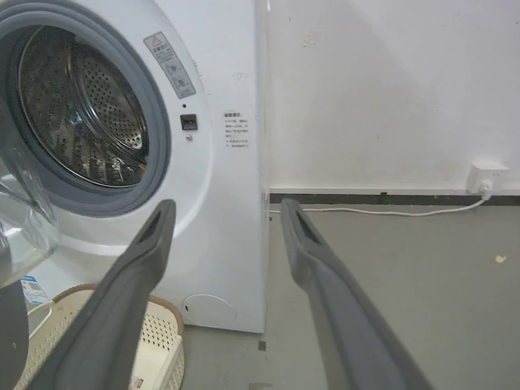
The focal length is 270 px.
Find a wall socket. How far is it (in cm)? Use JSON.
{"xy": [489, 171], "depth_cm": 78.8}
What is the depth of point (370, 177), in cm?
88.7
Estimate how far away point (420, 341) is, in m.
0.54
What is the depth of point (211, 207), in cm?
40.7
